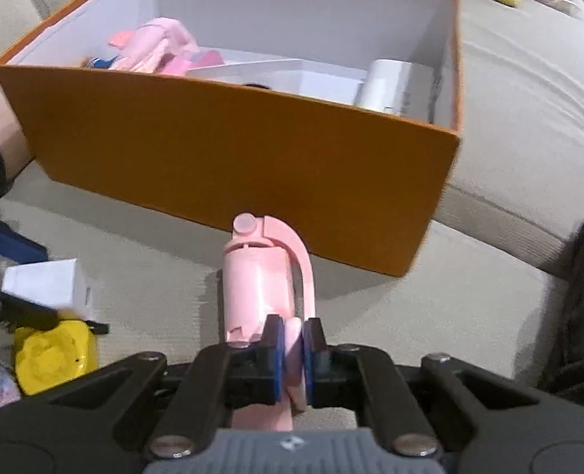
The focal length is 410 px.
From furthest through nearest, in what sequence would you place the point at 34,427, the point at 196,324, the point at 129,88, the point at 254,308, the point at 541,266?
the point at 541,266, the point at 196,324, the point at 129,88, the point at 254,308, the point at 34,427

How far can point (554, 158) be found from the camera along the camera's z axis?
327 mm

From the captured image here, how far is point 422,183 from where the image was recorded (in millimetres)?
189

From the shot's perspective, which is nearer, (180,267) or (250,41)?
(180,267)

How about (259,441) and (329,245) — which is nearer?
(259,441)

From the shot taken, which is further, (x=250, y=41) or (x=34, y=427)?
(x=250, y=41)

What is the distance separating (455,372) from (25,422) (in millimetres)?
84

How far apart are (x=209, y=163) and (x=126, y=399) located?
17.7 cm

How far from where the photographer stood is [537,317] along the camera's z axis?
0.775ft

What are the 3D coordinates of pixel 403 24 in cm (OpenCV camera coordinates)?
(9.8, -18.7, 32.3)

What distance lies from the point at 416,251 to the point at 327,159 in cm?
8.0

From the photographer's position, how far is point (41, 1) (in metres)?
0.365

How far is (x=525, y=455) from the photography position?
5.1 cm

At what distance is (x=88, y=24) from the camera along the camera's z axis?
0.296 meters

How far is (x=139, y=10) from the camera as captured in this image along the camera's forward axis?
0.354 metres

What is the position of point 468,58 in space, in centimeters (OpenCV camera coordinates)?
(20.2, -20.4, 41.4)

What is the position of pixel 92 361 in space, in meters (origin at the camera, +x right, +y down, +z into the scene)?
(-0.114, 0.071, 0.211)

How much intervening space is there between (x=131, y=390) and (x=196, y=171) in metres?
0.184

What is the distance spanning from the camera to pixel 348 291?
9.80 inches

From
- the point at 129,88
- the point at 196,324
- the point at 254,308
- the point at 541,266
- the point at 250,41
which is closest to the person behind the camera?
the point at 254,308

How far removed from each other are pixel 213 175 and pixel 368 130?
0.330ft

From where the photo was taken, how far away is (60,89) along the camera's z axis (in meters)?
0.220

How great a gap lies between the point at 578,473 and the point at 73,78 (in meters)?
0.270
